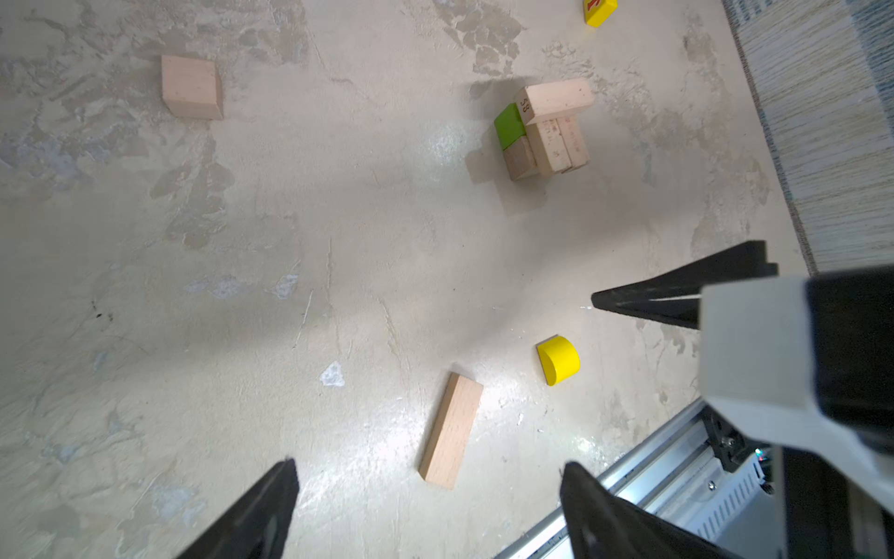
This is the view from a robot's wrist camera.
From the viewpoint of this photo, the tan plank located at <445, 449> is 0.24 meters away.
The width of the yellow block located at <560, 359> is 0.03 meters.
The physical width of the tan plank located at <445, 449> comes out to 0.03 meters.
